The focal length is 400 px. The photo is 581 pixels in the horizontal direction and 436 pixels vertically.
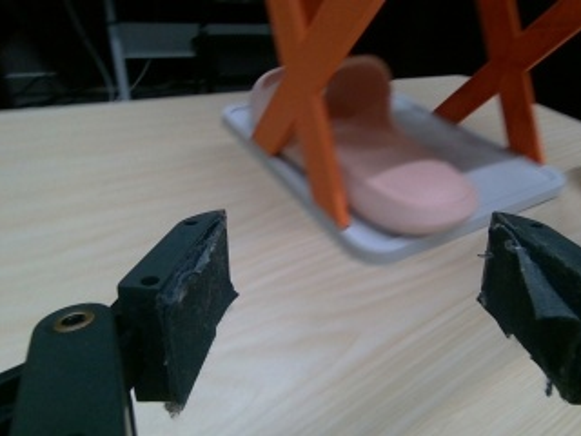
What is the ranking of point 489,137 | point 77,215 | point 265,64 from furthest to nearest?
1. point 265,64
2. point 489,137
3. point 77,215

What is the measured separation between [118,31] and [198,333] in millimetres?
2008

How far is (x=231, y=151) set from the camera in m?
0.366

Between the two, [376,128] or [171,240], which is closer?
[171,240]

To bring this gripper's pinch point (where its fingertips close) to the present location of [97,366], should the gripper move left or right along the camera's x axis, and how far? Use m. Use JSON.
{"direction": "left", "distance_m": 0.047}

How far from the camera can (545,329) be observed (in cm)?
7.2

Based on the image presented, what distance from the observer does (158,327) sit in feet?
0.230

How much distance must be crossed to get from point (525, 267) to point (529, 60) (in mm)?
347

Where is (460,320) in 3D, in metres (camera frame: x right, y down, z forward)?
(0.098, 0.059, 0.218)

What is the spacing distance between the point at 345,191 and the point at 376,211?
0.028 meters

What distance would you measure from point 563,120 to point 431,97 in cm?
18.9

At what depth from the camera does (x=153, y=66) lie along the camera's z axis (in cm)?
193.8

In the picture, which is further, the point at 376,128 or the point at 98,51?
the point at 98,51

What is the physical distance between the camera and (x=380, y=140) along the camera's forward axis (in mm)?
315

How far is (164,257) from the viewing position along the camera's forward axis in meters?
0.080

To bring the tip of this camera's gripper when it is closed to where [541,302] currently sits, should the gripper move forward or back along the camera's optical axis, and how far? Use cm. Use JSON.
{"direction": "back", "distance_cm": 4.0}

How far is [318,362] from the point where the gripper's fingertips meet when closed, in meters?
0.103

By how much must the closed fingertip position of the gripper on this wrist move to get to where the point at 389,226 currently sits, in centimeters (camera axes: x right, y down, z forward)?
(4.6, -0.2, 14.3)

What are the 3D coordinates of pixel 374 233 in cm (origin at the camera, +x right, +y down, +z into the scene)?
(5.7, 1.0, 26.2)

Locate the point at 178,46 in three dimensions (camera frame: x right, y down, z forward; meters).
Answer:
(-0.492, -0.764, 1.798)

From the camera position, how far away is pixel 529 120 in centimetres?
35.9

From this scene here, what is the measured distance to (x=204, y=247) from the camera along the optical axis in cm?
8.8

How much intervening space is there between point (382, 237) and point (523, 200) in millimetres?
146

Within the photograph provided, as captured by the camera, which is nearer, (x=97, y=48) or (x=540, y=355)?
(x=540, y=355)

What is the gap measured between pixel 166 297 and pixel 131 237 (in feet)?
0.678

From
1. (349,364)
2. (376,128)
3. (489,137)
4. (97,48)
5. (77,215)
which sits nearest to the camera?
(349,364)

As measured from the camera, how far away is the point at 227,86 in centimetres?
130.7
